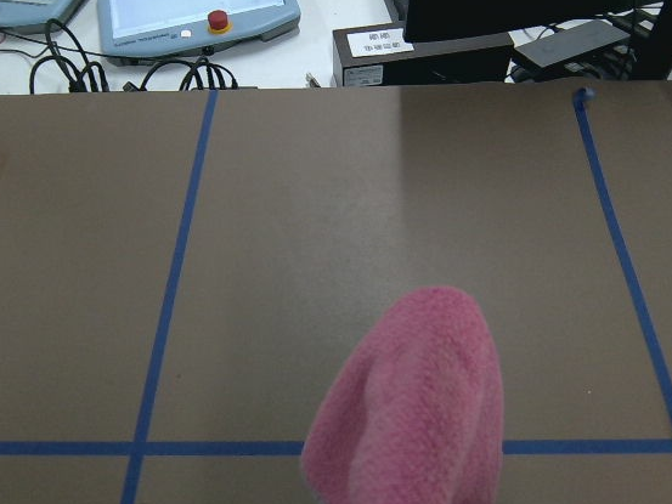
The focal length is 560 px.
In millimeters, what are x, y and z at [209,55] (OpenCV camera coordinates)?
(-187, -292, 833)

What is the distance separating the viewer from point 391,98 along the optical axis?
622 millimetres

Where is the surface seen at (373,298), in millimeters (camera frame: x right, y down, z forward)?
(32, 40, 482)

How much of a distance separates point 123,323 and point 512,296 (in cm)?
33.1

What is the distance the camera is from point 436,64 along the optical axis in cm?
70.9

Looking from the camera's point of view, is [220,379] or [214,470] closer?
[214,470]

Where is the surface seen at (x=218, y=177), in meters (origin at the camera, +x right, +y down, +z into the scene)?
(-0.118, -0.074, 0.564)

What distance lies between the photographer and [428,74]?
0.716 meters

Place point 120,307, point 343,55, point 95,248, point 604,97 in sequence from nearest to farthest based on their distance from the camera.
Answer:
1. point 120,307
2. point 95,248
3. point 604,97
4. point 343,55

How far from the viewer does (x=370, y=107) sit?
0.615 m

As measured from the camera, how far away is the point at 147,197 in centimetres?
55.2

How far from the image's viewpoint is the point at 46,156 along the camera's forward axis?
588 mm

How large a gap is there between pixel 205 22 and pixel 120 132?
0.323m

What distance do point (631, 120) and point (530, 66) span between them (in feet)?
0.511

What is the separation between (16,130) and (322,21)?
482 mm

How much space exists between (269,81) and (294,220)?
0.348 metres

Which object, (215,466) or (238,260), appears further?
(238,260)

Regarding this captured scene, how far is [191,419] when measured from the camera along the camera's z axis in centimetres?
42.6

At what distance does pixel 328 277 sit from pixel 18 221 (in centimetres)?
30.7

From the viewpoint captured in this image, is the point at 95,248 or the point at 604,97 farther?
the point at 604,97

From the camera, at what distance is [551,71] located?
0.689 metres

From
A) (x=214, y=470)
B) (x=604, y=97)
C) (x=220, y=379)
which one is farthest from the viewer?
(x=604, y=97)

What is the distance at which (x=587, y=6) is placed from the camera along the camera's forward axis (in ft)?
2.047
